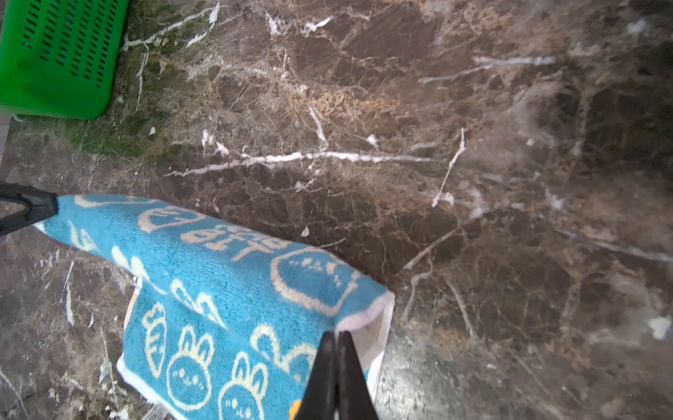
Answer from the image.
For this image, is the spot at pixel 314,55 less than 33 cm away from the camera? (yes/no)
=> Yes.
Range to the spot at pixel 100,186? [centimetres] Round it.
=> 30 cm.
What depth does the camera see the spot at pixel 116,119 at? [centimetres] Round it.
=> 30 cm.
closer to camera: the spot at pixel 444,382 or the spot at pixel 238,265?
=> The spot at pixel 238,265.
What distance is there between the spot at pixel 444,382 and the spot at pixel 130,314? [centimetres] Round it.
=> 31 cm.
